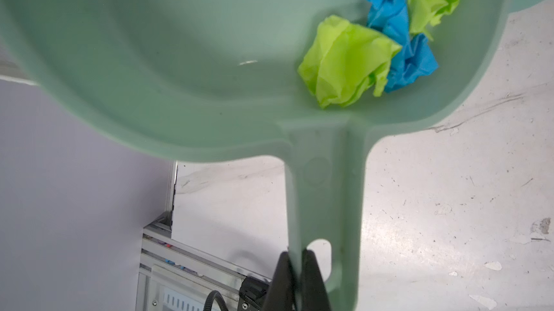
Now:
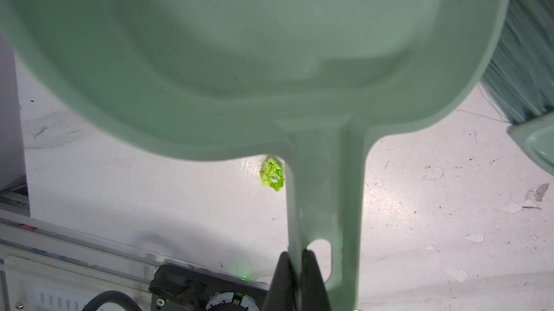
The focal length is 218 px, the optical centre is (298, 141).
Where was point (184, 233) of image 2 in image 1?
[262, 252]
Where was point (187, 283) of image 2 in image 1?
[263, 292]
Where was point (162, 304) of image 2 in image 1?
[245, 308]
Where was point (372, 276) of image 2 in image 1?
[407, 298]
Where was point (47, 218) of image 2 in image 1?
[179, 239]
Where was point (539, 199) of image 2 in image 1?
[545, 232]
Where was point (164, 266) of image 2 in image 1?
[247, 278]
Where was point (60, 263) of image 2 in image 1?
[182, 272]
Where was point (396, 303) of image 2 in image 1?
out of view
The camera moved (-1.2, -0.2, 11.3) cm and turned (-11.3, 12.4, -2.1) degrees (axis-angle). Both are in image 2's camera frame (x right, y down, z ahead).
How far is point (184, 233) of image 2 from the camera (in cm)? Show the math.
Same point in image 1: (262, 252)
Lens distortion: small, but non-square pixels can throw off triangulation
Depth by eye ≈ 24.4 cm
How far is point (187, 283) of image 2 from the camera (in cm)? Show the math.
Same point in image 1: (263, 292)
Lens distortion: small, but non-square pixels can throw off triangulation
Depth by eye ≈ 24.8 cm
